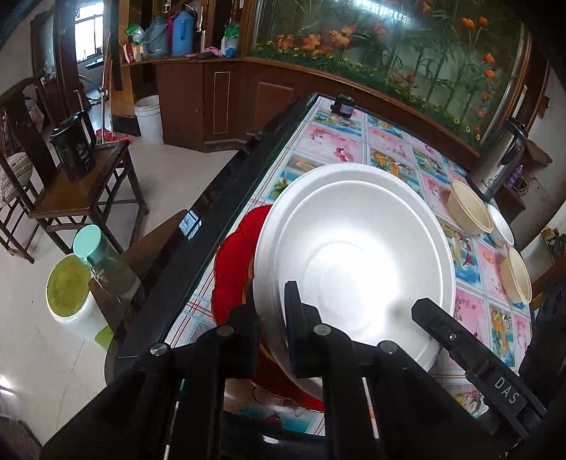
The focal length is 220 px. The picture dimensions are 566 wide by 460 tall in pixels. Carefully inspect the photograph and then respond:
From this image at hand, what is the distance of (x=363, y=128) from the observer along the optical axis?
501mm

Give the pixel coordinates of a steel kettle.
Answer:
[502, 159]

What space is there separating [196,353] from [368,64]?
1.509 meters

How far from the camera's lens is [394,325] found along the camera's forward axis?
13.6 centimetres

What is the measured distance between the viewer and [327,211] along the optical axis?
0.144m

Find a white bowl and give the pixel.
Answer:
(500, 226)

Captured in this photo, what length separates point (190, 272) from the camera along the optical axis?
20.5 centimetres

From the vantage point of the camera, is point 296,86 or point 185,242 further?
point 296,86

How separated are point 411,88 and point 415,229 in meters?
1.414

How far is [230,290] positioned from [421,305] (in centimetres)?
13.6

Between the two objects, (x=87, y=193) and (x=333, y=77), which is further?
(x=333, y=77)

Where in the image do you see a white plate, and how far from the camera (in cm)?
[354, 255], 16.0 cm

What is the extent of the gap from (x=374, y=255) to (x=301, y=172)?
0.206 meters

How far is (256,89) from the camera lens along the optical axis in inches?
47.74

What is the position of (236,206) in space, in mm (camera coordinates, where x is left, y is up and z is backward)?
(44, 31, -267)

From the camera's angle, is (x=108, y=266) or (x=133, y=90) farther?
(x=133, y=90)

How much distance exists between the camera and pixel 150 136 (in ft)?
5.001

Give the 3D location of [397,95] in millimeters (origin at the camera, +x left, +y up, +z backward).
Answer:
(-784, 847, -992)

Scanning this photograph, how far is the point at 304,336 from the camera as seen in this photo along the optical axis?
0.074 m

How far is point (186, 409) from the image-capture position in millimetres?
40

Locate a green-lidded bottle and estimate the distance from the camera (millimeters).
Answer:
(102, 262), 284 millimeters

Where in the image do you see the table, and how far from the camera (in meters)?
(223,199), 0.272 meters

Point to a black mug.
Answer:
(74, 145)
